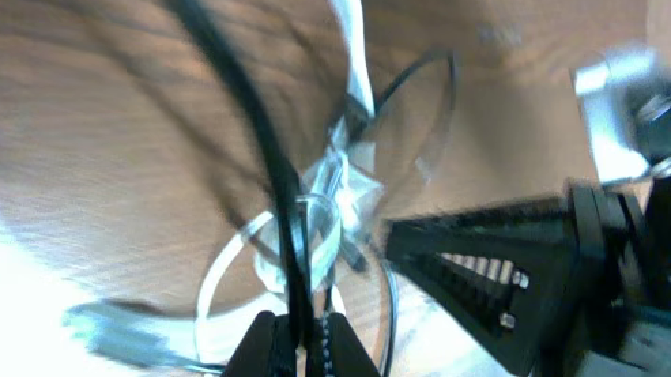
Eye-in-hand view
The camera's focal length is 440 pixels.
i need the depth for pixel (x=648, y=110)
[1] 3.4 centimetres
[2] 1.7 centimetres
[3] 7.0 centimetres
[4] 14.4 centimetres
[4]
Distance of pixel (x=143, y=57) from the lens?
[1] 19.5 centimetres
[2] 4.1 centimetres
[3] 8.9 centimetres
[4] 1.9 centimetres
[1]
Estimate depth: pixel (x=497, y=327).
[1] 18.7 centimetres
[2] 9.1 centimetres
[1]
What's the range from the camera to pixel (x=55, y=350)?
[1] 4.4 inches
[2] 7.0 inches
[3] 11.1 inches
[2]
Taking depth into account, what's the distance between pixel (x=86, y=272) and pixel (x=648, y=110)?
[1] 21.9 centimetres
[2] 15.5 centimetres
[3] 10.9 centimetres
[1]
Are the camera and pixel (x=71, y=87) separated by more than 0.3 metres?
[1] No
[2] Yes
[1]
